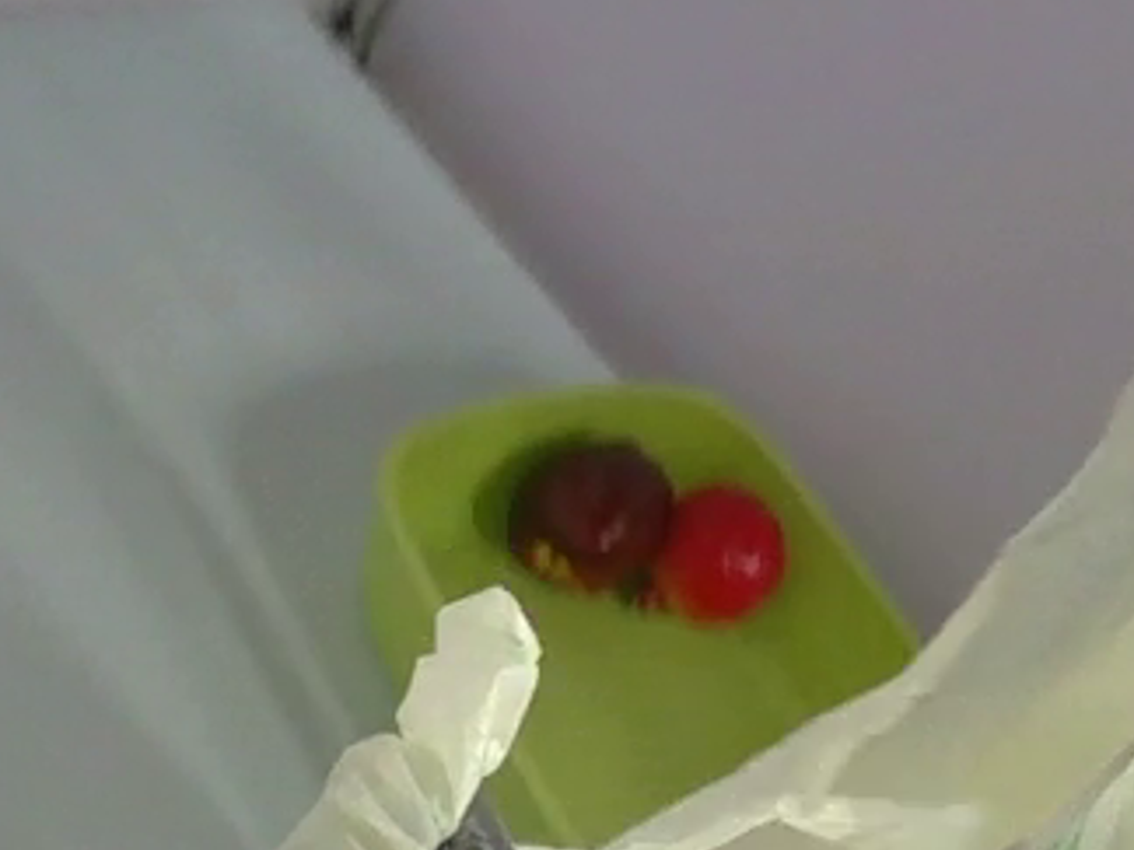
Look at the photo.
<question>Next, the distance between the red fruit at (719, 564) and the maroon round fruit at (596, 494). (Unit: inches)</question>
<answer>3 in</answer>
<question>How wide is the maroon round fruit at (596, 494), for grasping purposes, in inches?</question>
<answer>3 in</answer>
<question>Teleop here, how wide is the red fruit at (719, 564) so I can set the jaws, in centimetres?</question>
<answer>6 cm</answer>
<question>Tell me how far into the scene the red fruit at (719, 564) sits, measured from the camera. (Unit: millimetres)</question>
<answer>783 mm</answer>
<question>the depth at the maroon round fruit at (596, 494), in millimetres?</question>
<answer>763 mm</answer>
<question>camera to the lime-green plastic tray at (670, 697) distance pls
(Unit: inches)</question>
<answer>31 in</answer>
